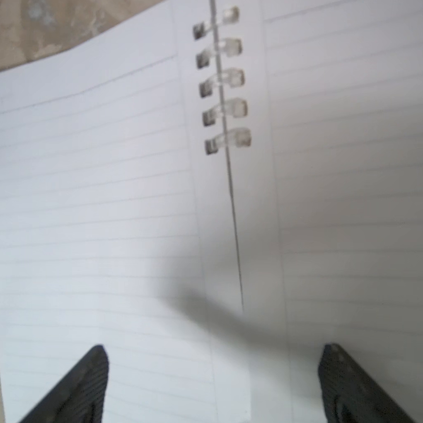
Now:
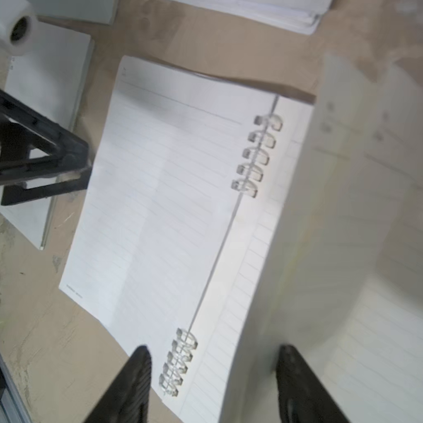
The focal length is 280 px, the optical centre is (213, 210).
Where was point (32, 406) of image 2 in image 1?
out of view
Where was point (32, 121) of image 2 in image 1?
moved
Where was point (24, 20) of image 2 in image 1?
out of view
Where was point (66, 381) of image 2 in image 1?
out of view
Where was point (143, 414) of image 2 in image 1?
on the gripper
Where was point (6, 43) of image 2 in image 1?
out of view
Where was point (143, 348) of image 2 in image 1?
on the gripper
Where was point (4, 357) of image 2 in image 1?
out of view
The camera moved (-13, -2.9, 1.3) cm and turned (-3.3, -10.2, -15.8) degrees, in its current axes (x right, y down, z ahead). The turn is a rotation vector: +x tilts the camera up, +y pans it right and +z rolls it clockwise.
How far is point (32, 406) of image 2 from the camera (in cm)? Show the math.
In image 1: out of view, so can't triangulate
Estimated depth ≈ 32.5 cm
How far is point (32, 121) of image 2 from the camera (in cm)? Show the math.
In image 1: it moved, so can't triangulate
Estimated depth ≈ 17.3 cm
